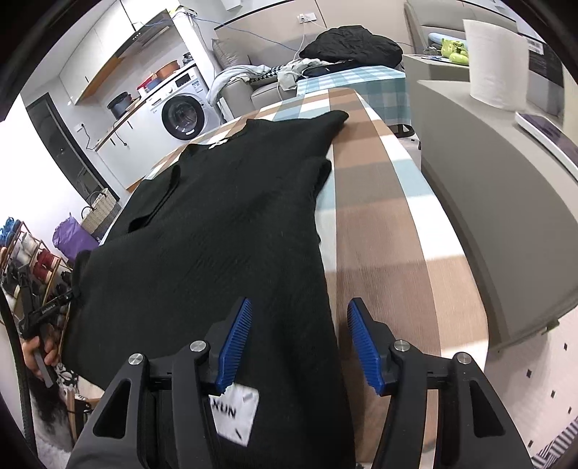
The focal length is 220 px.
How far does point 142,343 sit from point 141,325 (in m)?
0.022

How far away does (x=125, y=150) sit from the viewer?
1841mm

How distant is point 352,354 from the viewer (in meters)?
0.123

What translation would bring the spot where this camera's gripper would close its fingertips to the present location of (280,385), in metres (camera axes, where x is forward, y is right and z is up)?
(-0.011, -0.011, -0.048)

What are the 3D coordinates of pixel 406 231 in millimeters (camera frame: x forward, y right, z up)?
(160, 88, 15)

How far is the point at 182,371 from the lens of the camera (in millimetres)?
62

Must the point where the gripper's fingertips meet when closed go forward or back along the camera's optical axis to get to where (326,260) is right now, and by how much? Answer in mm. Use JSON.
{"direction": "forward", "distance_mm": 42}

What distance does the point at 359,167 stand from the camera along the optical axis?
0.227 metres

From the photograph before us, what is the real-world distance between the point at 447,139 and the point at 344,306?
31.3 centimetres

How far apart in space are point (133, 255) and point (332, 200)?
269 mm

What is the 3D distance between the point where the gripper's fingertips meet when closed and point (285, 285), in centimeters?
3.0

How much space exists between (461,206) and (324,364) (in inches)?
12.40

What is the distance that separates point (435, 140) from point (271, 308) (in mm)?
387

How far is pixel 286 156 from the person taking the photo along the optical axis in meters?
0.273

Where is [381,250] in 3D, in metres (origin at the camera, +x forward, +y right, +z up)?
(0.159, 0.064, 0.000)

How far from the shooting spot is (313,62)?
1.135 metres

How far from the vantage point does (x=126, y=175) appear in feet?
6.953

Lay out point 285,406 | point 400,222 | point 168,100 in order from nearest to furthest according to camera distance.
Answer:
point 285,406 → point 400,222 → point 168,100

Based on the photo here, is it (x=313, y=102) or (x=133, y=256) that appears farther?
(x=313, y=102)

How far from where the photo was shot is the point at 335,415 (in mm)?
98

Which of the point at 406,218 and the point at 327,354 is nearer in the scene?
the point at 327,354

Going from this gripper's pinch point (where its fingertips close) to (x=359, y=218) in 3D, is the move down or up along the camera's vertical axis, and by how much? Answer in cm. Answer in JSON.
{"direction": "up", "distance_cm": 6.5}

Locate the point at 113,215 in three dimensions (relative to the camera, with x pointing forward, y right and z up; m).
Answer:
(1.178, -1.336, 0.251)

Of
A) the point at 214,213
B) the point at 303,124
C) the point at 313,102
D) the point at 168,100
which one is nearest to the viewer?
the point at 214,213

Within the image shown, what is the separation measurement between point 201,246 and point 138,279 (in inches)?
4.16

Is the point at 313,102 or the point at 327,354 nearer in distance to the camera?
the point at 327,354

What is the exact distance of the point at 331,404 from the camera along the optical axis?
103 millimetres
